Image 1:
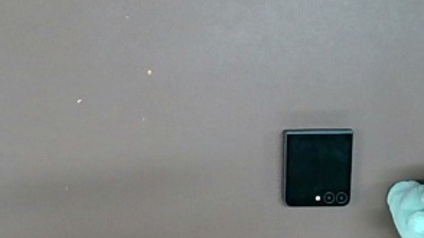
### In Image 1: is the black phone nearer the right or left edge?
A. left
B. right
B

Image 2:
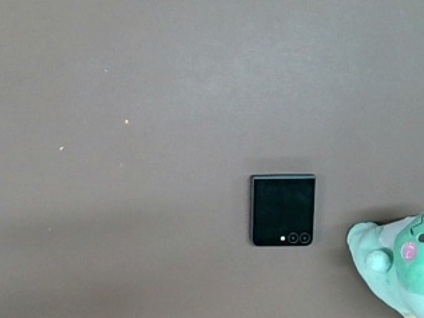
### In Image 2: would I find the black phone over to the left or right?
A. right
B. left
A

